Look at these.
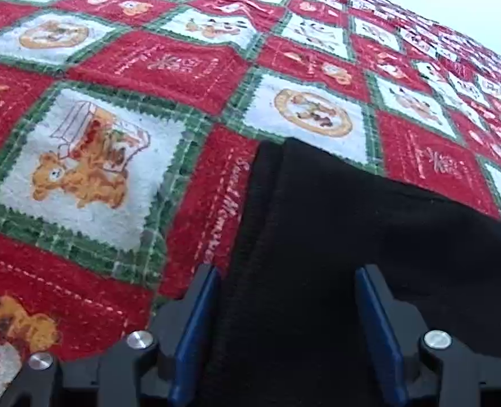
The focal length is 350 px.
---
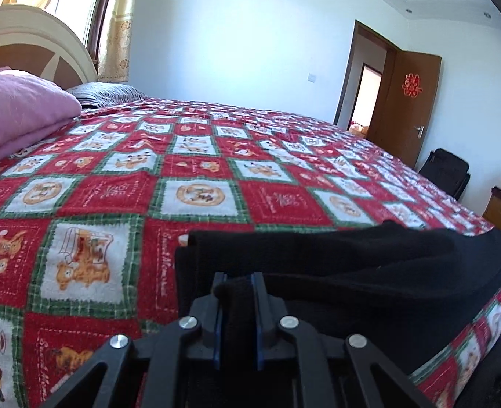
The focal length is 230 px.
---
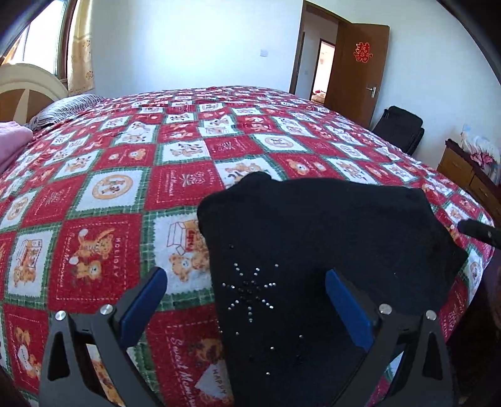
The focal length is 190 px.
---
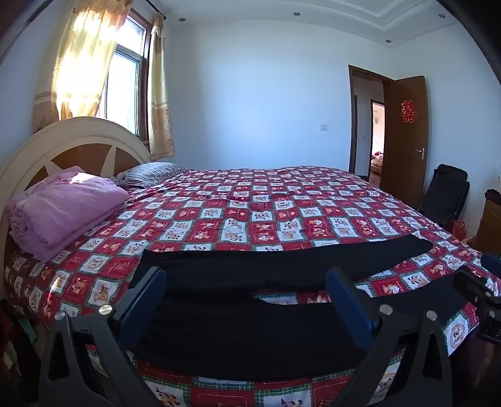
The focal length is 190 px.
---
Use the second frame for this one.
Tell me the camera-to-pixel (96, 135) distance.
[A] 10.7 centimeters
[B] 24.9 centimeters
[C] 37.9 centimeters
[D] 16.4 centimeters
[C] 37.9 centimeters
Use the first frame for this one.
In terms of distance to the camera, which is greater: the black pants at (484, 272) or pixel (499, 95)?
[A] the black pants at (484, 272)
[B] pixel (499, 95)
[B] pixel (499, 95)
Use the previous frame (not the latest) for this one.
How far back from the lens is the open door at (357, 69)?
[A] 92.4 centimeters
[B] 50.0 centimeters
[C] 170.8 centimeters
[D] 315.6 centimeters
[C] 170.8 centimeters
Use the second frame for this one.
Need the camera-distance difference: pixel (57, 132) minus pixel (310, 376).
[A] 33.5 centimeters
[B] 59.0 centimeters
[A] 33.5 centimeters
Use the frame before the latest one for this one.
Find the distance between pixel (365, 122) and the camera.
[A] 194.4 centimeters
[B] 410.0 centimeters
[A] 194.4 centimeters
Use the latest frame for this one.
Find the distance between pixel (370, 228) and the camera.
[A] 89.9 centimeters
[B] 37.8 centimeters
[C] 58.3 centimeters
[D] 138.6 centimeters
[C] 58.3 centimeters
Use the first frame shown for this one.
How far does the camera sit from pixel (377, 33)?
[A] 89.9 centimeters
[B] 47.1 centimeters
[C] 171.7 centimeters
[B] 47.1 centimeters
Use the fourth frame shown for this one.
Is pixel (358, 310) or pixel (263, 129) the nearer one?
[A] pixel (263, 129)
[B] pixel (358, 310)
[B] pixel (358, 310)
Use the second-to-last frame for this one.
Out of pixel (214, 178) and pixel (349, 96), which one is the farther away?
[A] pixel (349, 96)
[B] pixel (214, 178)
[A] pixel (349, 96)
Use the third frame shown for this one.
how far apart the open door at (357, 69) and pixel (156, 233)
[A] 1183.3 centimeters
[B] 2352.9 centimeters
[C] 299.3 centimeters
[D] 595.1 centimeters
[C] 299.3 centimeters
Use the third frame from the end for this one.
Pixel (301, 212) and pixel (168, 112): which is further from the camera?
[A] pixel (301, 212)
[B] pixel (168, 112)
[B] pixel (168, 112)
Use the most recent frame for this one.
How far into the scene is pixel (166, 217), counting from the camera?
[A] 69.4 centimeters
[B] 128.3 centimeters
[A] 69.4 centimeters
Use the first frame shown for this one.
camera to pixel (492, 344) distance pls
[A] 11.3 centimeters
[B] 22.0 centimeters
[A] 11.3 centimeters
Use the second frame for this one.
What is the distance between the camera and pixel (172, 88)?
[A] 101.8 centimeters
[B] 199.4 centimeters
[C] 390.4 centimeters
[B] 199.4 centimeters
